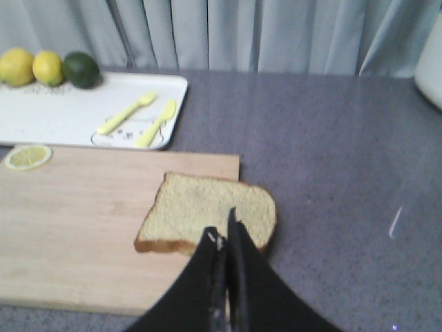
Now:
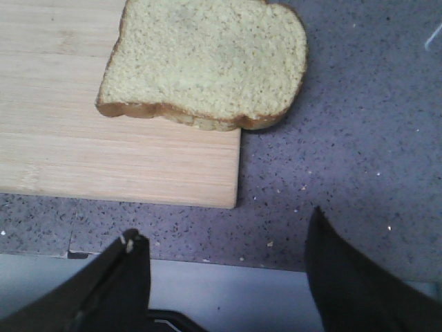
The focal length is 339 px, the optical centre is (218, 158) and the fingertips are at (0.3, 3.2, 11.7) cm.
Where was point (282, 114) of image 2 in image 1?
[262, 249]
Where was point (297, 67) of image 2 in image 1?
[270, 220]
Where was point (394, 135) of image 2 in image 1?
[348, 270]
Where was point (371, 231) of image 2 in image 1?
out of view
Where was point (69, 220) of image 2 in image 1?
[97, 330]
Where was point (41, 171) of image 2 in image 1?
[86, 289]
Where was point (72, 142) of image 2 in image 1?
[111, 269]
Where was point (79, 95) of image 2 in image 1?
[121, 239]
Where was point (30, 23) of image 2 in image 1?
[94, 197]
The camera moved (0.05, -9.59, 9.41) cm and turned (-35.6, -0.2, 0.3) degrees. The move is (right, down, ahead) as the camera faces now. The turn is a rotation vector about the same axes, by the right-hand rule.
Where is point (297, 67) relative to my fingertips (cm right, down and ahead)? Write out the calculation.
Match in image 1: (270, 220)
Lens distortion: small
With the camera's turn undone = (270, 220) rotated by (35.6, 0.2, -0.3) degrees = (276, -2)
Shift in y = -2 - 67 = -69 px
Pixels from centre = -2 - 158 = -160 px
Depth = (focal length × move down - pixels from centre × move ahead) / shift = (339 × (-9.59) - (-160) × 9.41) / (-69) = (-3251.01 - (-1505.6)) / (-69) = -1745.41 / (-69) = 25.3 cm
Right of the camera = (x - centre x) × depth / focal length = (297 - 218) × 25.3 / 339 = 5.9 cm
Down from the camera = (y - centre y) × depth / focal length = (67 - 158) × 25.3 / 339 = -6.8 cm
Offset = (right, down, depth) - fingertips = (5.9, -6.8, 25.3) - (0.3, 3.2, 11.7) = (5.6, -10.0, 13.6) cm
Between the fingers? no
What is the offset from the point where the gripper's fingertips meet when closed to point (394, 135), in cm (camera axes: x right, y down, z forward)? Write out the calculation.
Match in image 1: (348, 270)
Lens distortion: small
With the camera's turn undone = (348, 270) rotated by (35.6, 0.2, -0.3) degrees = (349, 52)
Shift in y = 52 - 135 = -83 px
Pixels from centre = 52 - 158 = -106 px
Depth = (focal length × move down - pixels from centre × move ahead) / shift = (339 × (-9.59) - (-106) × 9.41) / (-83) = (-3251.01 - (-997.46)) / (-83) = -2253.55 / (-83) = 27.2 cm
Right of the camera ≈ 14.0 cm
Down from the camera ≈ -1.8 cm
Offset = (right, down, depth) - fingertips = (14.0, -1.8, 27.2) - (0.3, 3.2, 11.7) = (13.7, -5.0, 15.5) cm
Between the fingers? no
